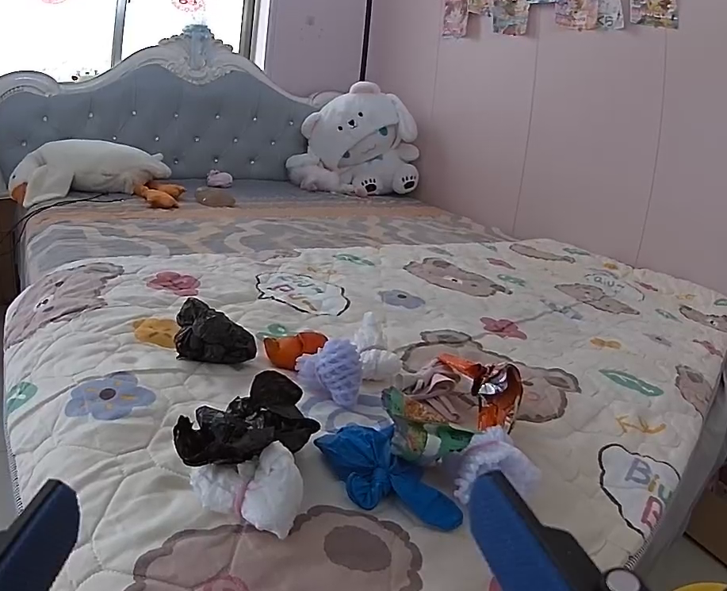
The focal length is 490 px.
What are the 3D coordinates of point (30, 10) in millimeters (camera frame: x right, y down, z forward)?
(-1476, -1437, 1630)

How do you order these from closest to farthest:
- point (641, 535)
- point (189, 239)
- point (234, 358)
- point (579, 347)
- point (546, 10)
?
1. point (641, 535)
2. point (234, 358)
3. point (579, 347)
4. point (189, 239)
5. point (546, 10)

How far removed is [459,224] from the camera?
1.987 metres

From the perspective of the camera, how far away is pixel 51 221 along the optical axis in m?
1.127

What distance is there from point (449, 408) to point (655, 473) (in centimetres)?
24.7

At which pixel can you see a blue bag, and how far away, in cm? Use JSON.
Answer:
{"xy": [379, 469], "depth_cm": 33.5}

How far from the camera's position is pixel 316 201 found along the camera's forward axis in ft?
6.756

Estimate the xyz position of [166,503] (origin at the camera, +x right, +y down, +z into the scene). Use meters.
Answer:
(-0.128, 0.137, 0.282)

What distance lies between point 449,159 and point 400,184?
0.282m

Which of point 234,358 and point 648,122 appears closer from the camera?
point 234,358

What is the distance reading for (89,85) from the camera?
1769mm

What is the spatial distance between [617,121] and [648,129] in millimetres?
142

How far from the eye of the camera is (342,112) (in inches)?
90.34

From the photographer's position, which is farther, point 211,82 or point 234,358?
point 211,82

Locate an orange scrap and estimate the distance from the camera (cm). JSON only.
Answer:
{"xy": [292, 347], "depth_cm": 52.0}

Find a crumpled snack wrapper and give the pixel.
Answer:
[462,397]

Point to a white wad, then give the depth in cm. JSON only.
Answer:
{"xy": [253, 489], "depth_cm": 27.2}

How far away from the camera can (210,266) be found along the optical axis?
823 mm

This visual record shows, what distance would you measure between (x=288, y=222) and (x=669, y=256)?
1374mm

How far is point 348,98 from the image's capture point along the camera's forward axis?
2289 mm

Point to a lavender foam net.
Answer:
(331, 366)

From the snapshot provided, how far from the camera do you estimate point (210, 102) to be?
2.126 m
